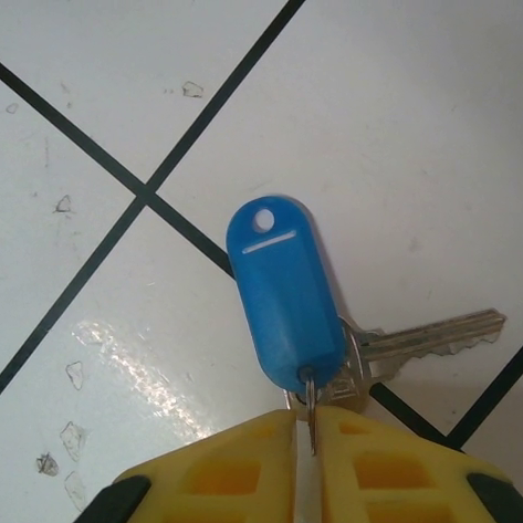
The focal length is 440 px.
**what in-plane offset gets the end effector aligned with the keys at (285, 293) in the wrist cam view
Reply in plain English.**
Shift 0.4 cm to the left and 2.3 cm up.

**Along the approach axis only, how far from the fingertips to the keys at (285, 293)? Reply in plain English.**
2.0 cm or so.

